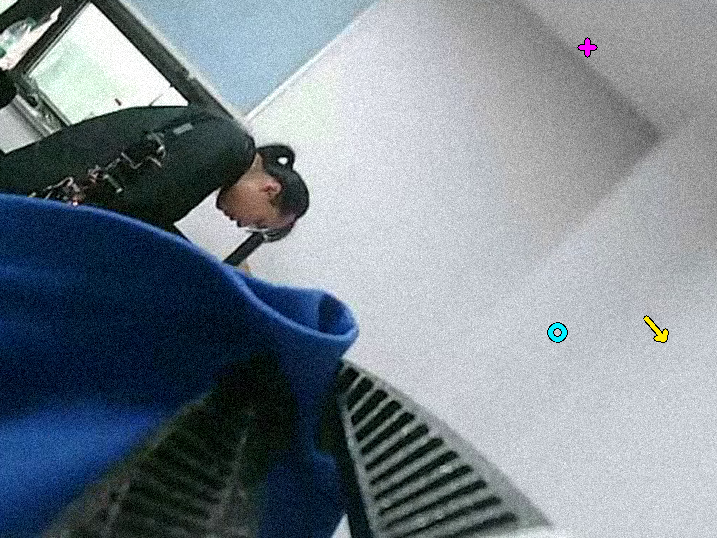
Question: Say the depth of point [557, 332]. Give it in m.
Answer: Looking through the camera, point [557, 332] is about 1.80 metres away.

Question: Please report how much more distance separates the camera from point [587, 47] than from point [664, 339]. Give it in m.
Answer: In this image, point [587, 47] is behind point [664, 339] by roughly 0.47 metres.

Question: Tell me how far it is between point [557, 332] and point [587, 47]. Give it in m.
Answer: Measured point to point, point [557, 332] and point [587, 47] are 0.91 metres apart.

